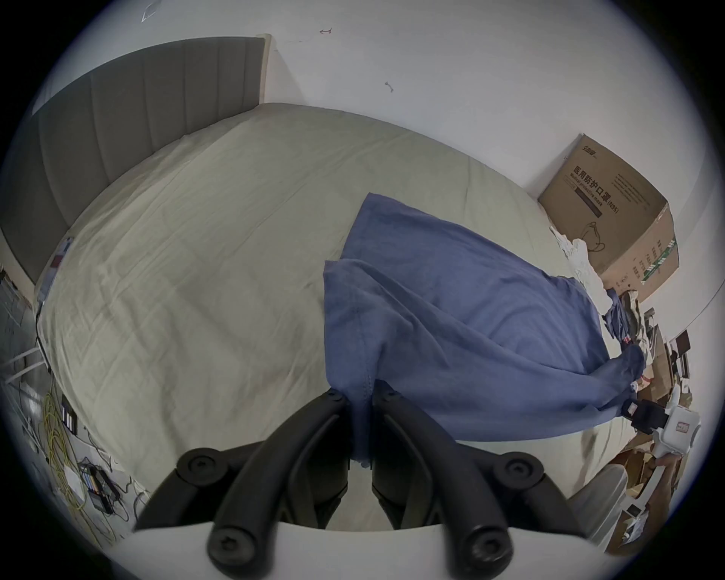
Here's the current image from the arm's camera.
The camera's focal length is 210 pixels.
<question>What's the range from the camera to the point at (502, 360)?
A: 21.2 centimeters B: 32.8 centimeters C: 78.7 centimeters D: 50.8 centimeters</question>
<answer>A</answer>
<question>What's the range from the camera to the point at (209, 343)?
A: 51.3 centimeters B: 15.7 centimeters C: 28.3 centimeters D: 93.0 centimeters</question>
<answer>B</answer>
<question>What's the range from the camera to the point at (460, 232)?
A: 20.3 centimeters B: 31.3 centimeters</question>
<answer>B</answer>
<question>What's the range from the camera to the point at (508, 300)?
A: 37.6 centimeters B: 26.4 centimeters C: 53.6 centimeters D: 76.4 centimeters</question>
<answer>B</answer>
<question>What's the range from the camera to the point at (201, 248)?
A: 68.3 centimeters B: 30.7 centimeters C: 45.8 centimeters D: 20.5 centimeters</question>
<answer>D</answer>
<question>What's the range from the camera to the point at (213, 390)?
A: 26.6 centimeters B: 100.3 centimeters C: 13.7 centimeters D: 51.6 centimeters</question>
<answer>C</answer>
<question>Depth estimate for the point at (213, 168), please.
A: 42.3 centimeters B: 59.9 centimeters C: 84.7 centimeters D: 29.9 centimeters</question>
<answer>D</answer>
